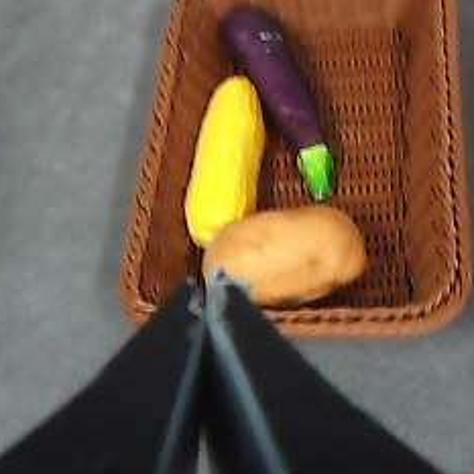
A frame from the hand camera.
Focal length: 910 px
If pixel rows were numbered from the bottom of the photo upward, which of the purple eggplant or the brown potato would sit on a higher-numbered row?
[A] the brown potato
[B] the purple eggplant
B
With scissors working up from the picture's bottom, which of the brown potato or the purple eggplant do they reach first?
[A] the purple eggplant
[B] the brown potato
B
